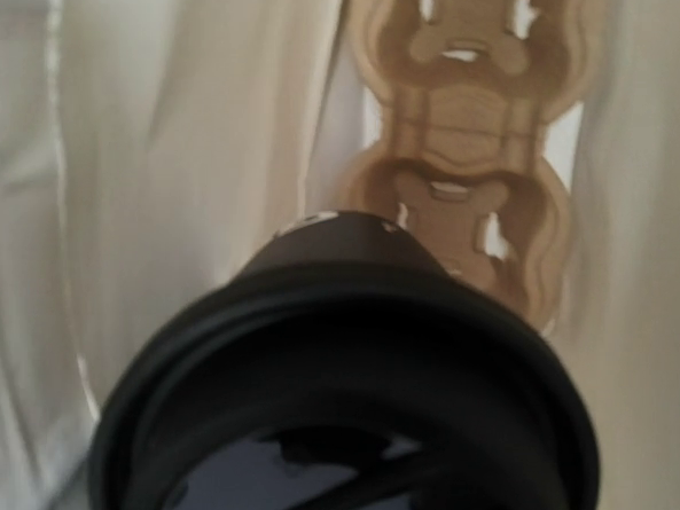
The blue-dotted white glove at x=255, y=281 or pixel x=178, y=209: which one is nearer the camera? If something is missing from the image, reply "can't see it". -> can't see it
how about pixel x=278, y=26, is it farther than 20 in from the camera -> No.
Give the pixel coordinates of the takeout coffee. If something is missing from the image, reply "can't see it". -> x=351, y=409
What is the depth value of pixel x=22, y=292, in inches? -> 9.9
